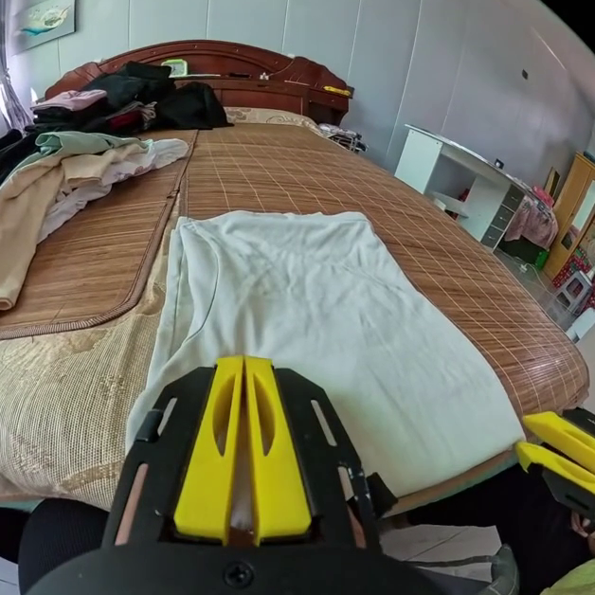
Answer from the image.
Prompt: How far from the camera would you say the point at column 172, row 494 is, in centimetres? Roughly is fine. Don't use digits.
Response: five centimetres

Prompt: How far into the scene is the point at column 63, row 405, counting from the camera, in centimetres? Roughly is fine. Don't use digits.
Response: fourteen centimetres

Prompt: Any idea how far the point at column 193, row 490 is from the point at column 405, row 311, in centimetres? Roughly is fine. Don't use digits.
Response: thirty-seven centimetres

Prompt: How far back is the point at column 405, row 311 relative to the point at column 193, row 490, as seen by the camera, in centimetres? Roughly is fine. Don't use digits.
Response: thirty-two centimetres

